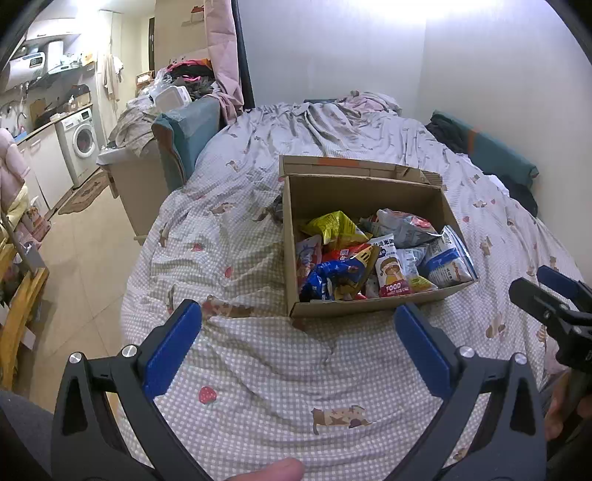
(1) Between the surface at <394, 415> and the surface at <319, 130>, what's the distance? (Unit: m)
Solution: 1.098m.
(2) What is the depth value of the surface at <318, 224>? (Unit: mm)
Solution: 343mm.
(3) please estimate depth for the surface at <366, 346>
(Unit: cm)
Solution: 26.8cm.
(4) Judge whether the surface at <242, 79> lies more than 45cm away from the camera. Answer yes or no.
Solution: Yes.
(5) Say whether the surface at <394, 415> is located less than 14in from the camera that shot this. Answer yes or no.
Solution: Yes.
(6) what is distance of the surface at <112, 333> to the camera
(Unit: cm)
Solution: 67.2cm.
